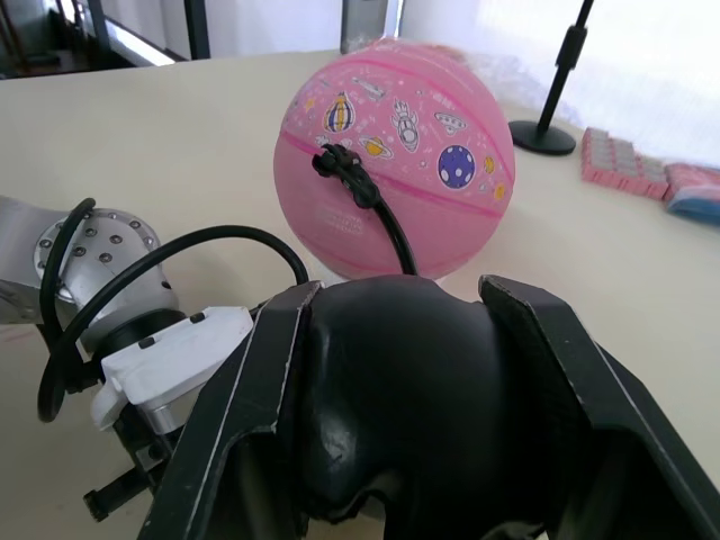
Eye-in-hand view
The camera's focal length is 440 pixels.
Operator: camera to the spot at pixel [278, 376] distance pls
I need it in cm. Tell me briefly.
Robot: Approximately 6.4 cm.
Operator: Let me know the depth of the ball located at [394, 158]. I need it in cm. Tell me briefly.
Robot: That's 25.1 cm.
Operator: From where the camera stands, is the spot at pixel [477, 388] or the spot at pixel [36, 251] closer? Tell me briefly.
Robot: Looks like the spot at pixel [477, 388].
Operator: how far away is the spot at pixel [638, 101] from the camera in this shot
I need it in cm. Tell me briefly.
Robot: The depth is 66.5 cm.
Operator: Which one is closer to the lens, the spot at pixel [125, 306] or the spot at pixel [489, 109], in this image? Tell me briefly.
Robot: It looks like the spot at pixel [125, 306] is nearer.
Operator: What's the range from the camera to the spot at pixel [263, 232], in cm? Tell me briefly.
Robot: The spot at pixel [263, 232] sits about 21.1 cm away.
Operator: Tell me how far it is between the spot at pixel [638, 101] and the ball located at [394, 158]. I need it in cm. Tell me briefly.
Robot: Roughly 60.9 cm.
